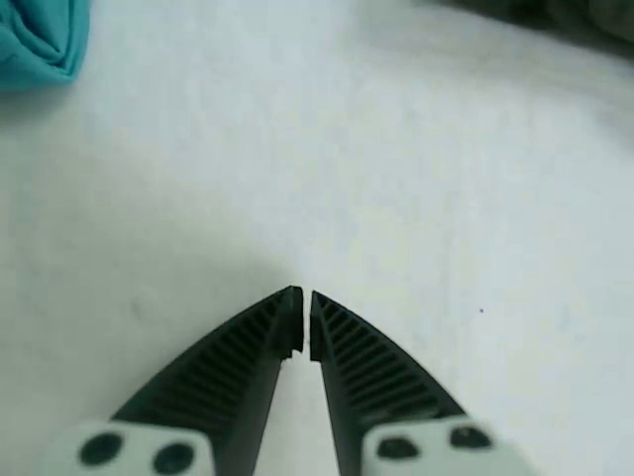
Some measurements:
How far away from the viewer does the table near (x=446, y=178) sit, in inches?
5.8in
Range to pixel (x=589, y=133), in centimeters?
15.6cm
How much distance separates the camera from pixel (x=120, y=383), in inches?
5.1in
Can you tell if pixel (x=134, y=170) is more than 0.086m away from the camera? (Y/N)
Y
